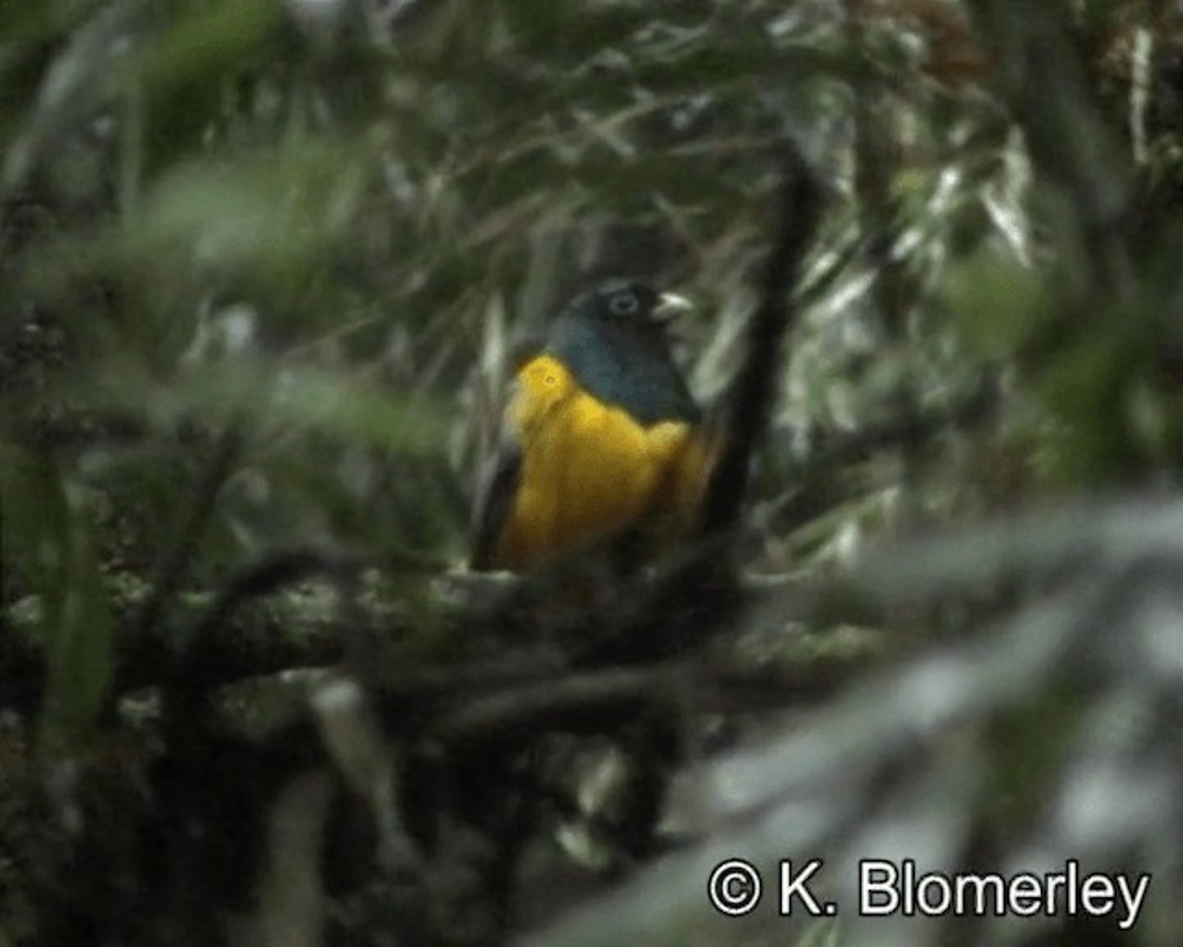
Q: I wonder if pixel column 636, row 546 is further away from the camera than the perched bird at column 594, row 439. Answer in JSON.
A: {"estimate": false}
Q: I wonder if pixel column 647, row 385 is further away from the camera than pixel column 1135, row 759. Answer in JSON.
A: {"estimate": true}
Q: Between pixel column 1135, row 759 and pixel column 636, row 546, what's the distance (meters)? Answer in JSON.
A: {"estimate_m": 0.6}
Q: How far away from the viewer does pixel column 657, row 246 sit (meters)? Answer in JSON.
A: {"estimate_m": 1.7}
